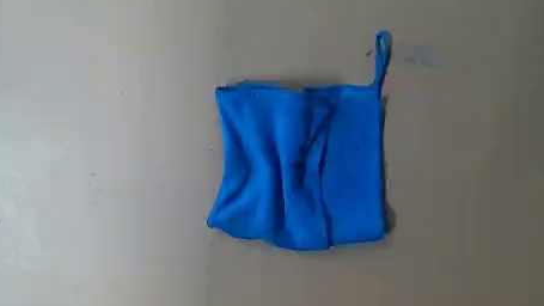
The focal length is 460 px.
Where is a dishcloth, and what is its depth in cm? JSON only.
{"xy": [299, 165], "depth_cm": 41.1}
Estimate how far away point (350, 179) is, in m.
0.421
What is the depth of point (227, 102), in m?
0.398
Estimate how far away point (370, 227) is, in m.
0.424
